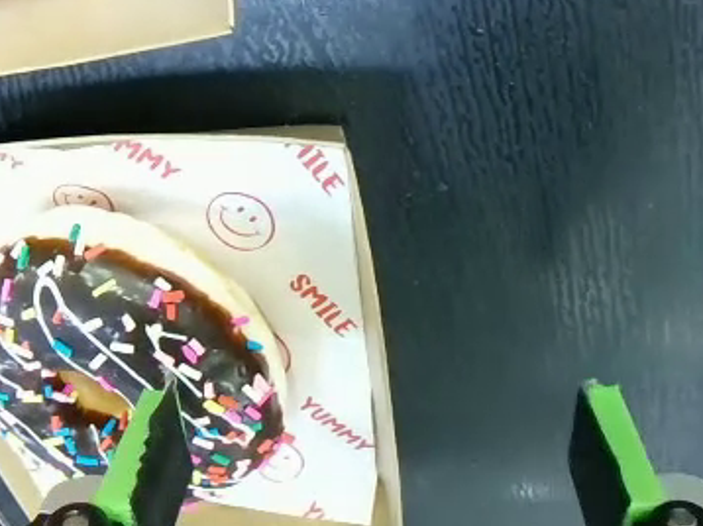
Compare the depth of point (10, 507) and the sprinkled donut at (110, 358); which is closer to the camera? Answer: the sprinkled donut at (110, 358)
If you measured straight from the sprinkled donut at (110, 358) to point (211, 218) with a ruler, what would you get? A rough figure will do. Spell it out. Answer: four centimetres
Now find how far point (0, 419) is from point (10, 507). A rough figure will do. Spell it out. Answer: nine centimetres
how far is it point (228, 287) to point (629, 483)
A rough figure will do. Spell it out. Answer: nine centimetres
Work out how far point (211, 218) is from the camera's viewpoint. A rough figure will do. Spell it out. Answer: fifteen centimetres
I'd like the distance from the camera to point (629, 483). A rough figure will do. Spell it out. Answer: ten centimetres
